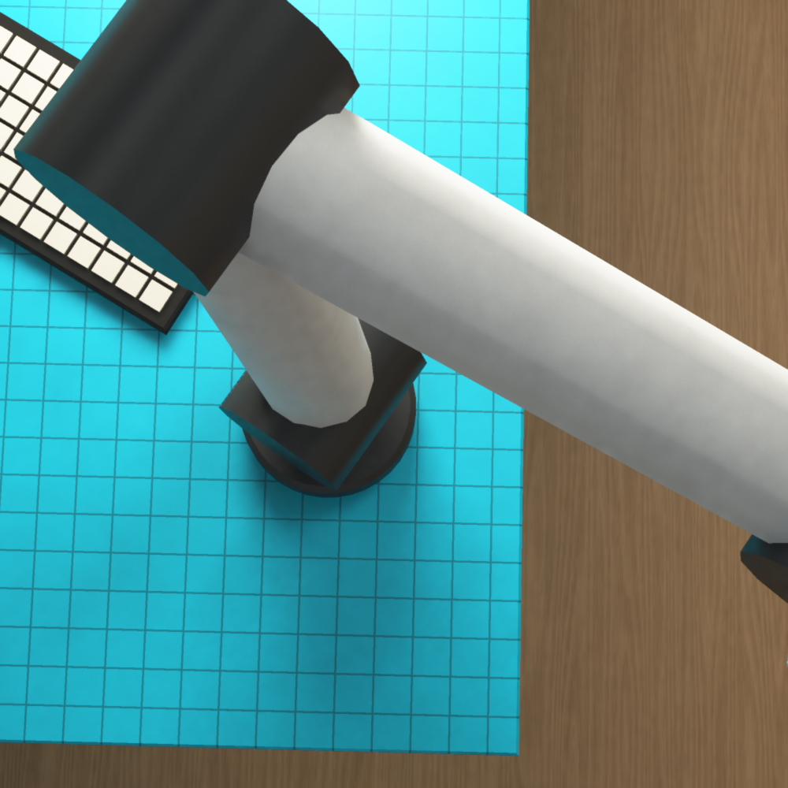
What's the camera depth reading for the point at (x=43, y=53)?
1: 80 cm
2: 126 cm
2
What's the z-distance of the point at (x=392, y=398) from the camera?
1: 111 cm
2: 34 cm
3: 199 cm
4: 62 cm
1
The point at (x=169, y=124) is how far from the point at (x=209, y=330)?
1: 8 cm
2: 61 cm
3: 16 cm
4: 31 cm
2
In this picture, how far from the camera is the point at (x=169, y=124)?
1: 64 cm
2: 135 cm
1
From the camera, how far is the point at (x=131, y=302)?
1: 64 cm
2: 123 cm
2
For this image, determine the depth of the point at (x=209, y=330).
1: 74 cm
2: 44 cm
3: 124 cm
3
